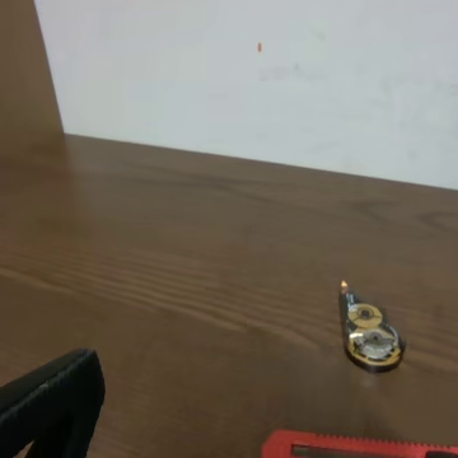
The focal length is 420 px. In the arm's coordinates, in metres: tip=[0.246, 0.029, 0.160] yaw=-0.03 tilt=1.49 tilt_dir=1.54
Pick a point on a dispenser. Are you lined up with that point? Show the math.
Dispenser: at (370, 342)
Where the gripper would land if lowered vertically: below the image
Error right in the image ≈ 0.072 m
Error up in the image ≈ 0.165 m
Image right, in the arm's axes = (cos(yaw), sin(yaw)) = (cos(-0.03), sin(-0.03)) = (1.000, -0.030)
Image up, in the arm's axes = (-sin(yaw), cos(yaw)) = (0.030, 1.000)
Move = error right · image right + error up · image up = 0.072 · (1.000, -0.030) + 0.165 · (0.030, 1.000) = (0.077, 0.163) m
Goal = tip + move = (0.246, 0.029) + (0.077, 0.163) = (0.323, 0.192) m
Distance to move = √(0.077² + 0.163²) = 0.180 m
Lined up (within 0.02 m)? 0.180 ≥ 0.02, so no
